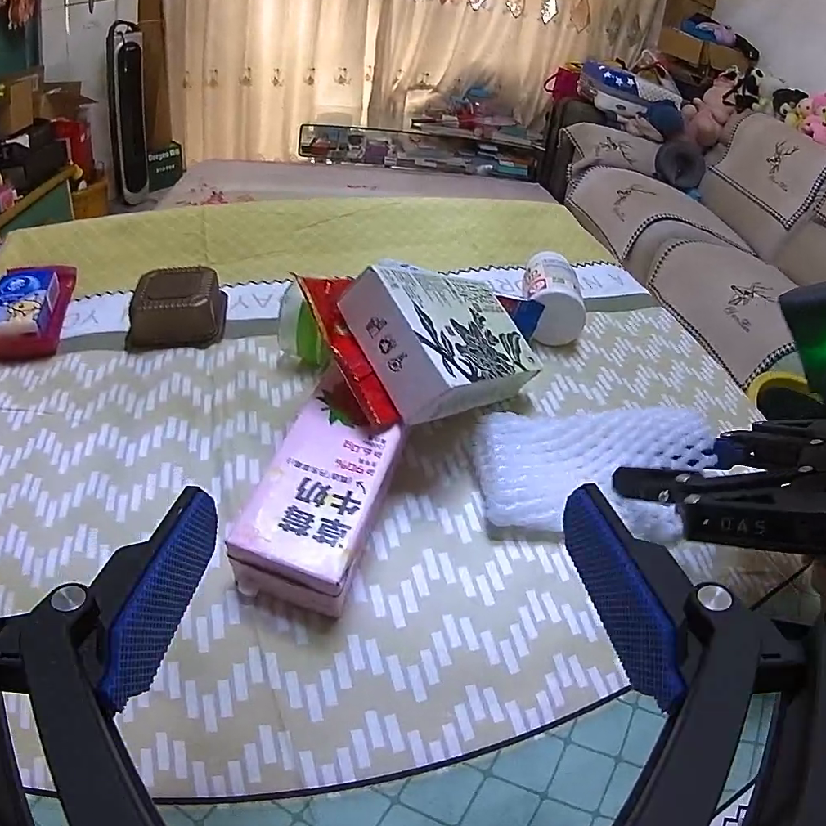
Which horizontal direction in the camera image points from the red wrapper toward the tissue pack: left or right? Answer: Left.
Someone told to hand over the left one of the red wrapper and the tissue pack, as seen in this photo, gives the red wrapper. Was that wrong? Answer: Yes.
